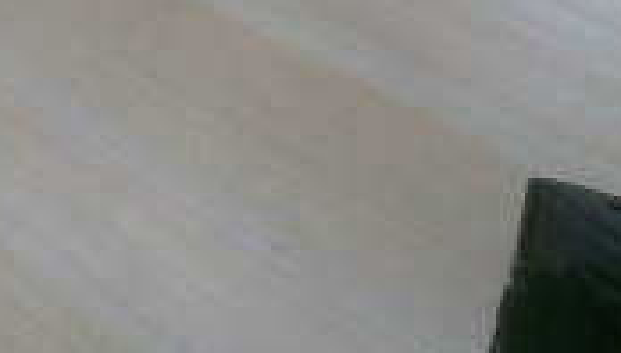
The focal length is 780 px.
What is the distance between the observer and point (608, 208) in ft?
0.306

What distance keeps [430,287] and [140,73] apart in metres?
0.083

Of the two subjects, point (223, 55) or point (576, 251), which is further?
point (223, 55)

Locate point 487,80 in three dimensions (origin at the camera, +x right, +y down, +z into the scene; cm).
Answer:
(3.9, -2.2, 19.1)

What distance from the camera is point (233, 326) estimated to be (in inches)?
6.02

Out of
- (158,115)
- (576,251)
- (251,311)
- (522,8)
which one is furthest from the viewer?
(522,8)

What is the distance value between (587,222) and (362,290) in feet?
0.240

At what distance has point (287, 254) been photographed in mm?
163

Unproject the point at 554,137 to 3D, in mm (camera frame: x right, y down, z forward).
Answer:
(51, -9, 183)

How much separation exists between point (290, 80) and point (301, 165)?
0.080 feet

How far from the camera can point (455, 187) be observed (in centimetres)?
17.5

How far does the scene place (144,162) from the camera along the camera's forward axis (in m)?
0.172

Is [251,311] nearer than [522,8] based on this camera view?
Yes

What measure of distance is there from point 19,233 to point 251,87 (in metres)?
0.064

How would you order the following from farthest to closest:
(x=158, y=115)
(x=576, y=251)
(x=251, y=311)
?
(x=158, y=115), (x=251, y=311), (x=576, y=251)

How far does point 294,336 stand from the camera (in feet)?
0.501

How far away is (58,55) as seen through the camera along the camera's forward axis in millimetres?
188

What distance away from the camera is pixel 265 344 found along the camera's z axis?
0.152m

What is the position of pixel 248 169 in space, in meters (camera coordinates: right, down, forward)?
(-0.014, -0.002, 0.173)

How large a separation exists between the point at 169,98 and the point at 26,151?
0.036m

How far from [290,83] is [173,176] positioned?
0.123 ft

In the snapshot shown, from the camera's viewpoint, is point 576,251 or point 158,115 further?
point 158,115

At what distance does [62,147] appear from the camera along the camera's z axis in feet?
0.566
